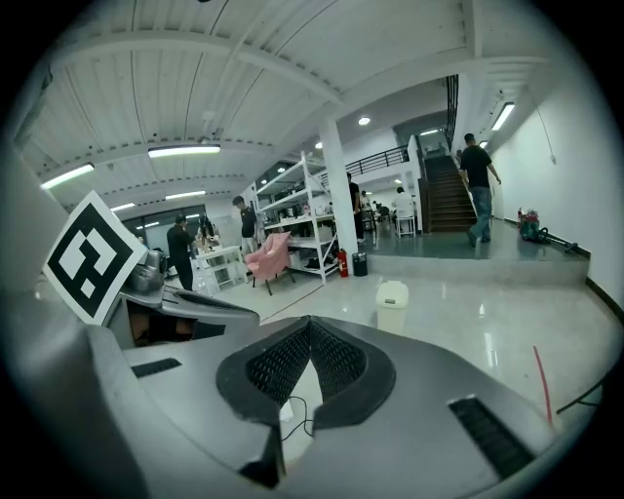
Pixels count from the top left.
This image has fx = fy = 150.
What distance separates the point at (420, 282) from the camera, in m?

1.60

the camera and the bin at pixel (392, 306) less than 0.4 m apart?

No

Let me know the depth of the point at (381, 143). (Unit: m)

6.04

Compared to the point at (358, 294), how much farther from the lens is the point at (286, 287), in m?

0.54

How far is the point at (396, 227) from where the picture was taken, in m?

3.34

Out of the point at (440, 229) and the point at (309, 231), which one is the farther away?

point at (309, 231)

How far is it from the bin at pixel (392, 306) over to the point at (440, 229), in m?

3.16

